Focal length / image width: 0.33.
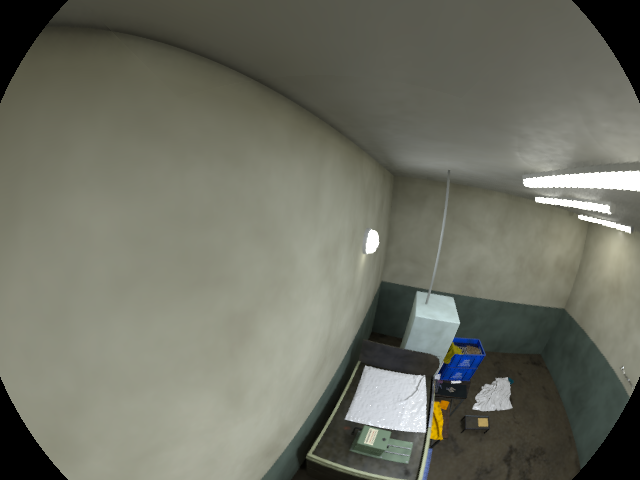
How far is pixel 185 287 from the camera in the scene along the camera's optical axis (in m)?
0.302

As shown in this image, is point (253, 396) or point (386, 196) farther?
point (386, 196)

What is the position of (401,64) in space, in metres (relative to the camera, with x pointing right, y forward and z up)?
(0.142, 0.255, 0.306)

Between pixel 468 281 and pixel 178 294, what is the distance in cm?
347.8

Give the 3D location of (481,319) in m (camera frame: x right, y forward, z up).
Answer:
(2.685, 2.587, -1.322)

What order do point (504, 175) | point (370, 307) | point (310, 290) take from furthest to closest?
point (370, 307)
point (504, 175)
point (310, 290)

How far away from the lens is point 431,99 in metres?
0.364

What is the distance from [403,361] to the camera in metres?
1.621

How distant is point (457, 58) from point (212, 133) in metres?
0.429

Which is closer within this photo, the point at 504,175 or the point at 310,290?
the point at 310,290

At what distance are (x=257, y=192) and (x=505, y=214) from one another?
3.331 meters

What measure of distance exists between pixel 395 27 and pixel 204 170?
1.208ft

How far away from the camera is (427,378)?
1.517 m

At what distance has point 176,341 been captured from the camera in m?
0.283

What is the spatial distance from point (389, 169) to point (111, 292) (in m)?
2.286

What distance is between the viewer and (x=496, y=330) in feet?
8.099

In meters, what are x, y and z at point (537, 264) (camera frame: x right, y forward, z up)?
(3.422, 2.006, -0.385)

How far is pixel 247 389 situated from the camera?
478mm

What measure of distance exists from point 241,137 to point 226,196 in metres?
0.123

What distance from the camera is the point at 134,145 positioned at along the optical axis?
0.183 meters

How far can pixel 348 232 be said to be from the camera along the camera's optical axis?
111.0cm

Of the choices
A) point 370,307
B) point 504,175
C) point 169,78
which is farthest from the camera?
point 370,307

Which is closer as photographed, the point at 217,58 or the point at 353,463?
the point at 217,58
